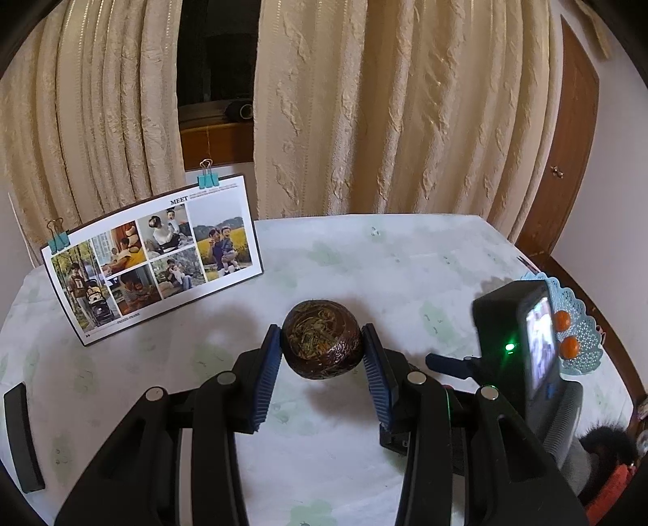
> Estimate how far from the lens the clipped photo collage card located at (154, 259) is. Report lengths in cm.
The clipped photo collage card located at (154, 259) sits 25.1 centimetres from the camera.
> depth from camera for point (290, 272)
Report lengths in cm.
The distance from the camera to point (290, 272) comes out to 35.9 centimetres.
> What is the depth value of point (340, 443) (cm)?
From the lens, point (340, 443) is about 18.3 centimetres away.
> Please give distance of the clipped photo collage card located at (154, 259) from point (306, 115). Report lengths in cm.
The clipped photo collage card located at (154, 259) and point (306, 115) are 46.5 centimetres apart.
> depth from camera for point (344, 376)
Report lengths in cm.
Point (344, 376) is at a depth of 23.9 centimetres.
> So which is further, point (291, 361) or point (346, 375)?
Looking at point (291, 361) and point (346, 375), the one further back is point (346, 375).
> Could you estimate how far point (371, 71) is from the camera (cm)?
Seen from the camera, point (371, 71) lies at a depth of 48.7 centimetres.
